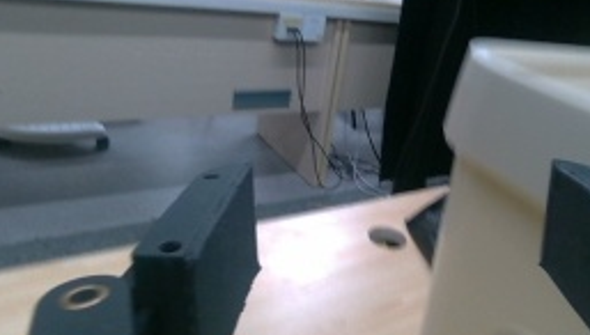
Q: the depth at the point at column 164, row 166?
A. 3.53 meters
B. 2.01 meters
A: B
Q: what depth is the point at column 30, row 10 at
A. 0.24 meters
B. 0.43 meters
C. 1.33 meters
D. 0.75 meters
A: C
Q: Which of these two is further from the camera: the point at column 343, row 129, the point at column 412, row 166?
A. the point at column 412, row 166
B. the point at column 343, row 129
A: B
